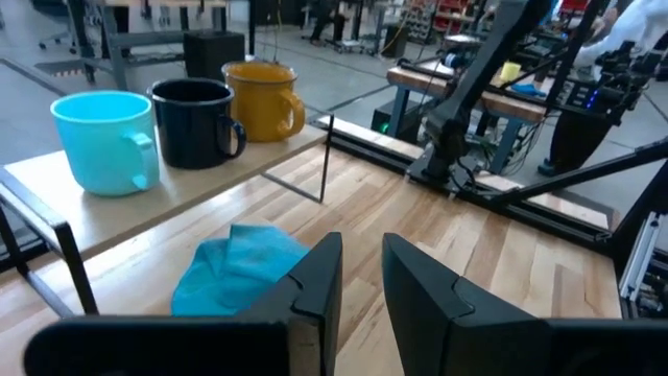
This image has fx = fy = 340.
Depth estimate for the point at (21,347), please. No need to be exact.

14 in

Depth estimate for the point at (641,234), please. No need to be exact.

23 in

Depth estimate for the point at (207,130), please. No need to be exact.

16 in

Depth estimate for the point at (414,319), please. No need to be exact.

3 in

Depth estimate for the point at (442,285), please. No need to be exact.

3 in

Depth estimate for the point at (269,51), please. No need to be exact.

193 in

